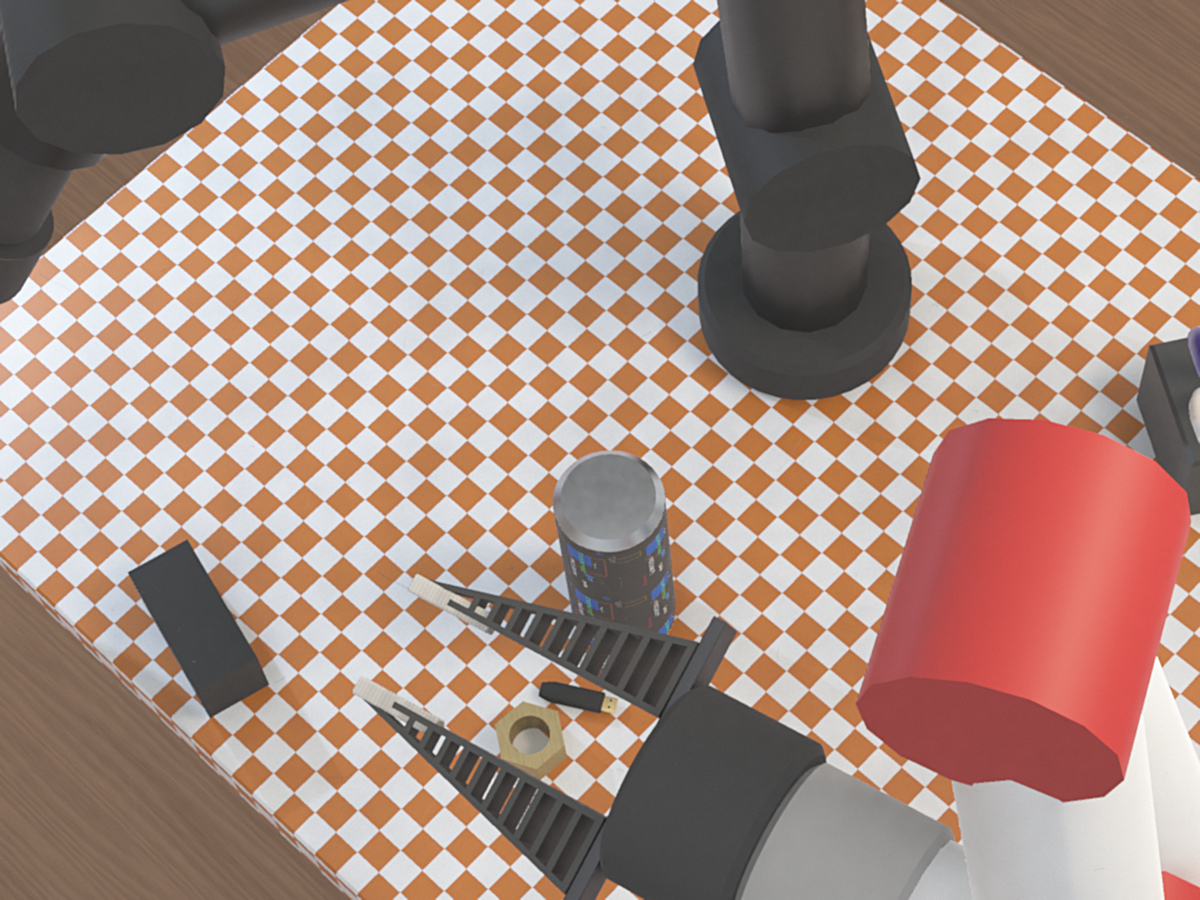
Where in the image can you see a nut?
(525, 721)

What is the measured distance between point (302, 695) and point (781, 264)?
0.328 metres

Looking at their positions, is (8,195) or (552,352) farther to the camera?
(552,352)

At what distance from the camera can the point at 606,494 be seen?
4.149 ft

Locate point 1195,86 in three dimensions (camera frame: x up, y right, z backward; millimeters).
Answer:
(350, 573, -2591)

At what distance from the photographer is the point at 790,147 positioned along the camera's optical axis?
49.01 inches

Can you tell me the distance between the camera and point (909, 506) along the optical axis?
140.0 cm

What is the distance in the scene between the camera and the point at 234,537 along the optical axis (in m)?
1.417

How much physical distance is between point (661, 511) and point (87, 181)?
1489mm

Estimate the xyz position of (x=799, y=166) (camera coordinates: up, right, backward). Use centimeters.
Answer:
(13.1, 9.2, -124.3)

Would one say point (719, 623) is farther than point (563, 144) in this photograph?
No

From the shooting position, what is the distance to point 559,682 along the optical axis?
4.467 ft

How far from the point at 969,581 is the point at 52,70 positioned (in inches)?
18.22

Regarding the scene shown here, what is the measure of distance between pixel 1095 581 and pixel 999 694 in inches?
1.92

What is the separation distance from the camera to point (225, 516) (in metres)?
1.423

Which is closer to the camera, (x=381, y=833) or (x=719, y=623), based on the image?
(x=719, y=623)

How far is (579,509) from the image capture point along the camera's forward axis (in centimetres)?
126.2

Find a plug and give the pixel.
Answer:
[577, 697]

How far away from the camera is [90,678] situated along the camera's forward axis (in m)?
2.378
